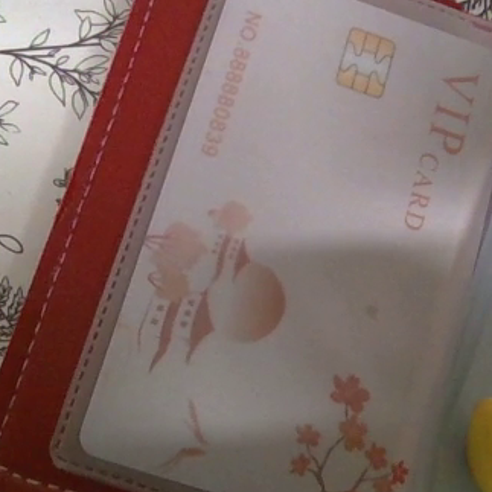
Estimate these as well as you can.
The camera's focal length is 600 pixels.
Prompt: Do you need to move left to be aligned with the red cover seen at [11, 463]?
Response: Yes.

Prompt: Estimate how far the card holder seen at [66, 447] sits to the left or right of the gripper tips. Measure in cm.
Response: It comes to 2.4 centimetres left.

